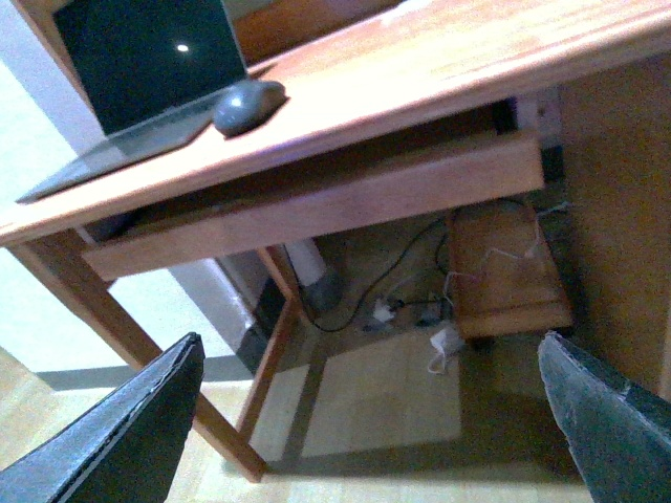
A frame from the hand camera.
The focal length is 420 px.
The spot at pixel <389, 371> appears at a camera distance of 1.136 m.
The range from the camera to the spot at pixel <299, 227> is 0.409 m.
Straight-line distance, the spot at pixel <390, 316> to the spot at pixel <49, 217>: 0.986 m.
